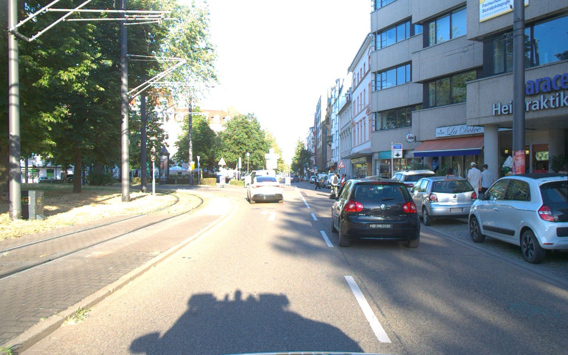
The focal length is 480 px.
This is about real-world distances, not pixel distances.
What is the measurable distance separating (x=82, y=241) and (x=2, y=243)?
1.71 m

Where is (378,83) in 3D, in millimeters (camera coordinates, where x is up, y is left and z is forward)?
(9041, -9416, 49951)

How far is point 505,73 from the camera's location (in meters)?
20.9

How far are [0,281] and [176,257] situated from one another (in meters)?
3.00

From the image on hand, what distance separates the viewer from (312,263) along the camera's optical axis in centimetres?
843

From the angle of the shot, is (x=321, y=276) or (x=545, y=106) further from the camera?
(x=545, y=106)

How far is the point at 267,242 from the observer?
436 inches

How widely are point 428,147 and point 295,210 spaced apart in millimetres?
14441

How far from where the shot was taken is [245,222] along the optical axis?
1571 centimetres

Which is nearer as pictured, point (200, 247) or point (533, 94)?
point (200, 247)

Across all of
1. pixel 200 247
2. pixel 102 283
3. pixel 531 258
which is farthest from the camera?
pixel 200 247

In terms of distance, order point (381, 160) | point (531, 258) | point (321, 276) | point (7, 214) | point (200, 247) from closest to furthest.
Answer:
1. point (321, 276)
2. point (531, 258)
3. point (200, 247)
4. point (7, 214)
5. point (381, 160)

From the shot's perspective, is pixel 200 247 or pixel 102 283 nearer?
pixel 102 283

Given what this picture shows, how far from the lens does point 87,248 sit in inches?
390

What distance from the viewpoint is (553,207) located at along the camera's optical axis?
8.68 metres

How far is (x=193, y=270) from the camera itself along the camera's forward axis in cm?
783

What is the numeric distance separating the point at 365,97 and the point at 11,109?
4344 centimetres

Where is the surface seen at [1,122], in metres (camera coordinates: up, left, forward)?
(1.84, 10.67, 17.76)

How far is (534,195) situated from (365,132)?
154 ft

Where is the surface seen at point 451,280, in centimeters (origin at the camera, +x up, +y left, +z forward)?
(-153, -246, 723)

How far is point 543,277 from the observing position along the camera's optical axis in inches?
297

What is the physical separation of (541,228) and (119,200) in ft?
67.6

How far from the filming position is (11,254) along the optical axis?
913 cm
